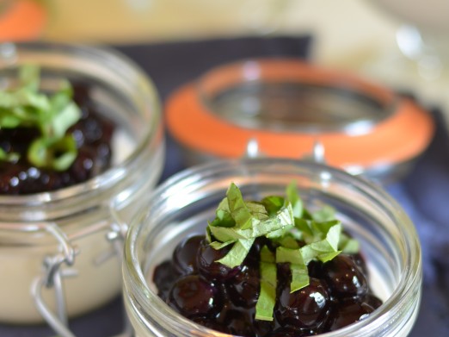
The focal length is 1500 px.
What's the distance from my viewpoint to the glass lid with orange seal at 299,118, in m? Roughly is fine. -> approximately 0.55 meters
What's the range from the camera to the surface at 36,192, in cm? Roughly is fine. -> approximately 47 centimeters
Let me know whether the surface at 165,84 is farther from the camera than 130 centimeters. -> no
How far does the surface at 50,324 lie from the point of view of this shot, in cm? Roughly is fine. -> approximately 47 centimeters
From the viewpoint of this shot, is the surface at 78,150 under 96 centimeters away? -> yes
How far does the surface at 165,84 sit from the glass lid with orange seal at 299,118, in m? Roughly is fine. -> approximately 0.07 meters
